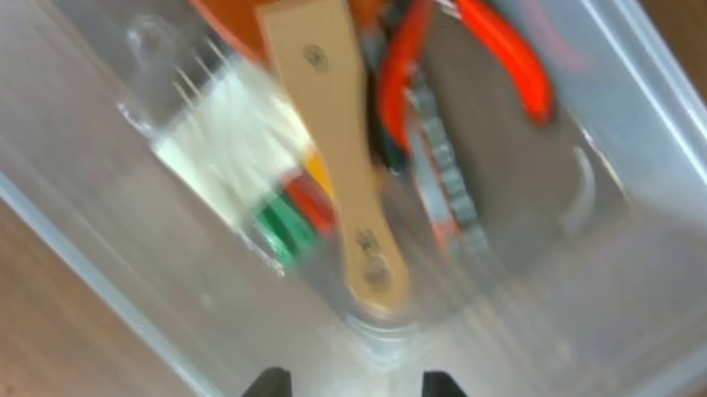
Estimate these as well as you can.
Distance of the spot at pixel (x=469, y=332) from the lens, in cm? 29.1 cm
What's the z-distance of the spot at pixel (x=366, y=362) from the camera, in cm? 30.1 cm
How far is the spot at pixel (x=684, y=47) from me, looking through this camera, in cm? 24.6 cm
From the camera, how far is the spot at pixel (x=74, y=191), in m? 0.283 m
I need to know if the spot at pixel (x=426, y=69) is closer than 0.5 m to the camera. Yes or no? yes
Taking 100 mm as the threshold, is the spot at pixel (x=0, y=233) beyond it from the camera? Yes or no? yes
